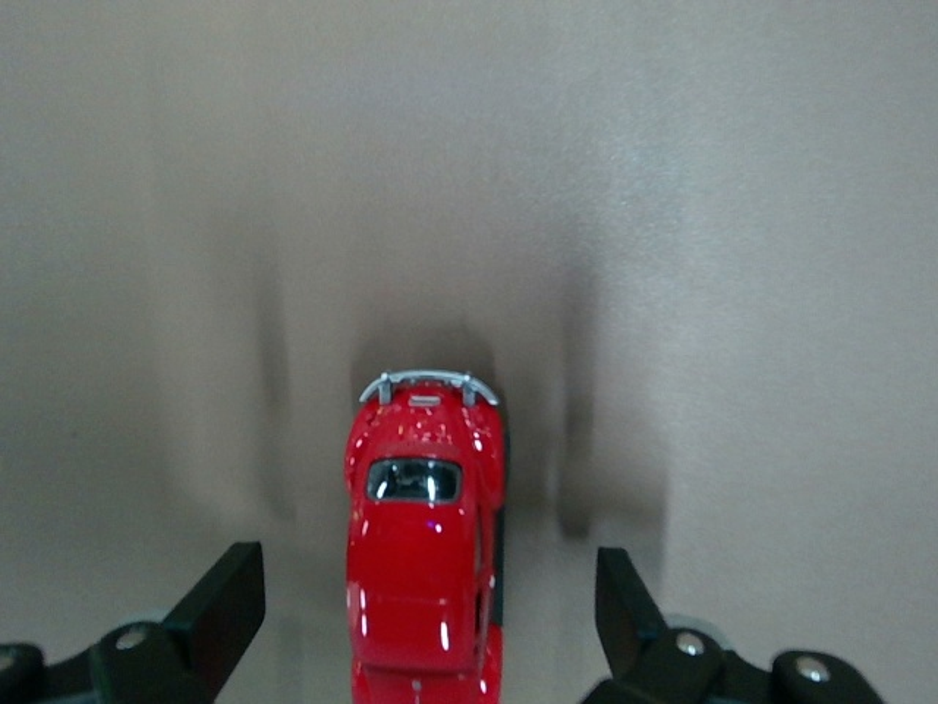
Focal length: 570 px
Which horizontal and vertical shift centers the end effector on the toy at 424,528? Don't use digits.

Left: zero centimetres, then up: two centimetres.

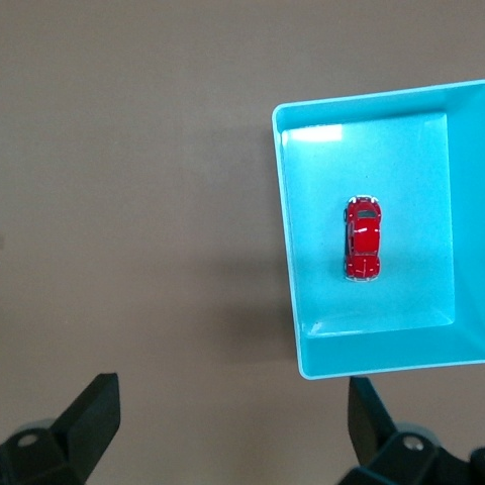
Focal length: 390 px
Which horizontal and vertical shift centers the end effector on the blue box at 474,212? Don't use digits.

Right: twenty-seven centimetres, then up: six centimetres.

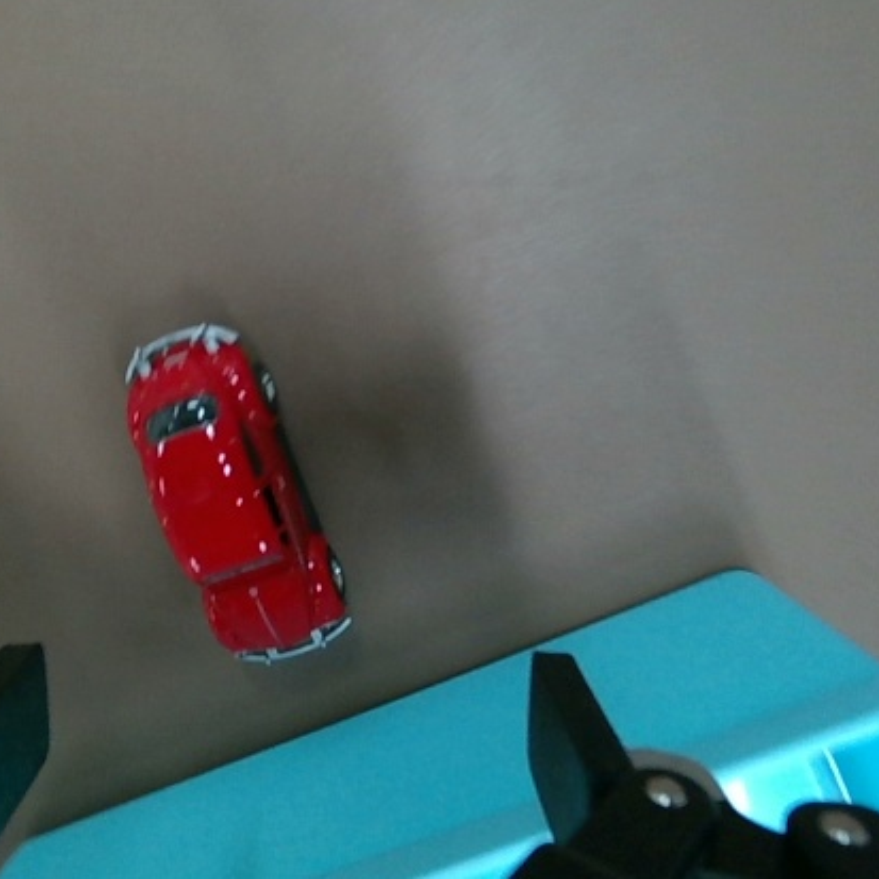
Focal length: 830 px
Which horizontal and vertical shift centers the end effector on the toy at 235,518? Don't use digits.

Left: two centimetres, then up: zero centimetres.

